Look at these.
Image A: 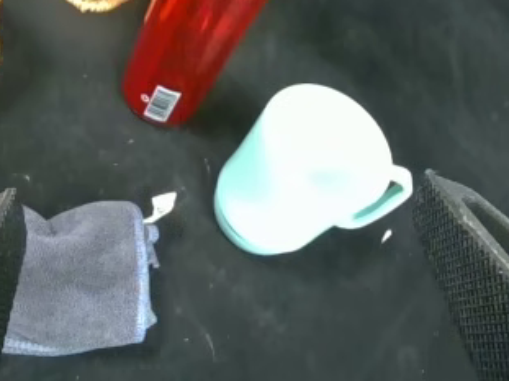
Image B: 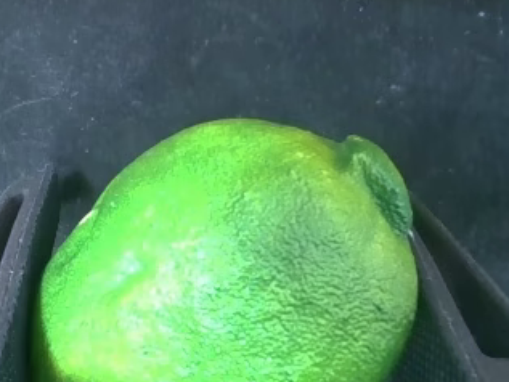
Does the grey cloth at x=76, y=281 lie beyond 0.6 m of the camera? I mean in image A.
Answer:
no
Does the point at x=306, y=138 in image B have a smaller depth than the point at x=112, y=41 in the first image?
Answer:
yes
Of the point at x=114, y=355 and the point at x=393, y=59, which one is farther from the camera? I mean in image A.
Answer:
the point at x=393, y=59
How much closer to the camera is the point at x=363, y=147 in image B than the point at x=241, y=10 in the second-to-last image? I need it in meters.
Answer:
0.187 m
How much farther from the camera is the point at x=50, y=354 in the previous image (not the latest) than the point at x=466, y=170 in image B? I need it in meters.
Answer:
0.138 m
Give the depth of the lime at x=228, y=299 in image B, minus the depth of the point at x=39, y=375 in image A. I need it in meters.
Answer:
-0.180 m
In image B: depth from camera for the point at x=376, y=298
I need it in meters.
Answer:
0.090 m
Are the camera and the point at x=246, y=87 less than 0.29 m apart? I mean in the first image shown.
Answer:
no
